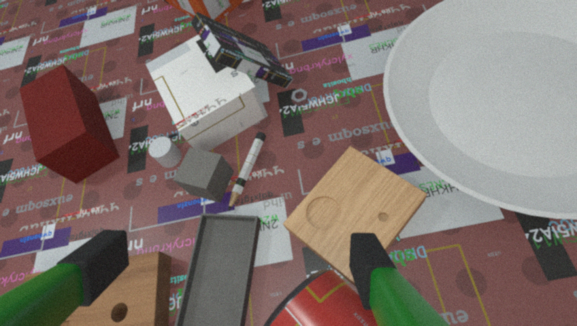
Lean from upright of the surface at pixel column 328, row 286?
46 deg

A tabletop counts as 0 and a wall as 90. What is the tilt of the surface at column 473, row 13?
30 deg

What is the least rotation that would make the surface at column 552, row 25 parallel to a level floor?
28 deg

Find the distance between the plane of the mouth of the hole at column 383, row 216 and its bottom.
0.5 centimetres

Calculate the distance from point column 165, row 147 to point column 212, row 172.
7.4 centimetres

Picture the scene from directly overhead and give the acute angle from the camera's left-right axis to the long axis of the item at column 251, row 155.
70 deg

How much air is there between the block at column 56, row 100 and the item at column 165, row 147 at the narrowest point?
5.2 centimetres

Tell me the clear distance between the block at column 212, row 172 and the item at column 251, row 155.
0.9 centimetres

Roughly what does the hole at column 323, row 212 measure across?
3.1 centimetres

